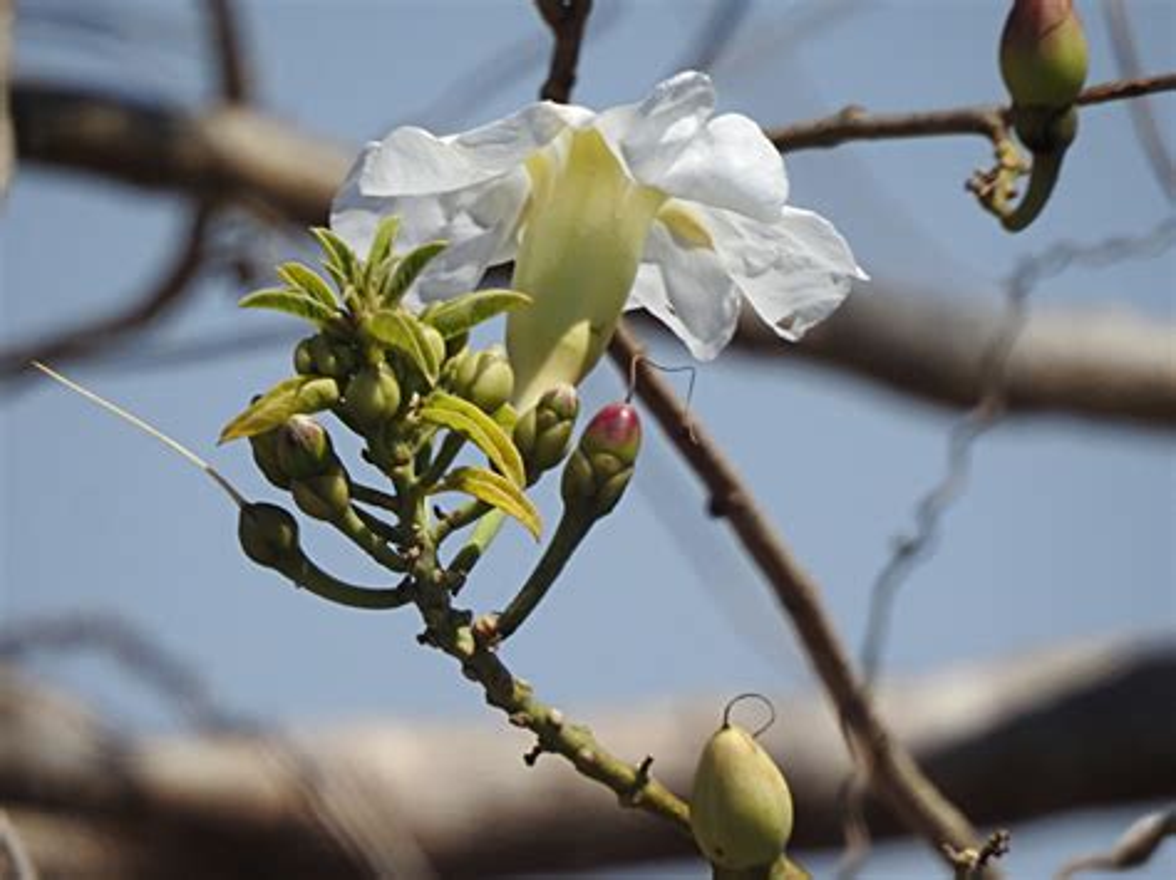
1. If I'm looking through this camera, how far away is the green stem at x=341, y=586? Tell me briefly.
Somewhere near 42.2 cm.
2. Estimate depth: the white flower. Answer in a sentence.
The white flower sits about 45.3 cm away.
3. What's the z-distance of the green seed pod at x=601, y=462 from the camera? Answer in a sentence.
It's 43.0 cm away.
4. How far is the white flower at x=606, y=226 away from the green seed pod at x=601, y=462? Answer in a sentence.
They're about 3.8 cm apart.
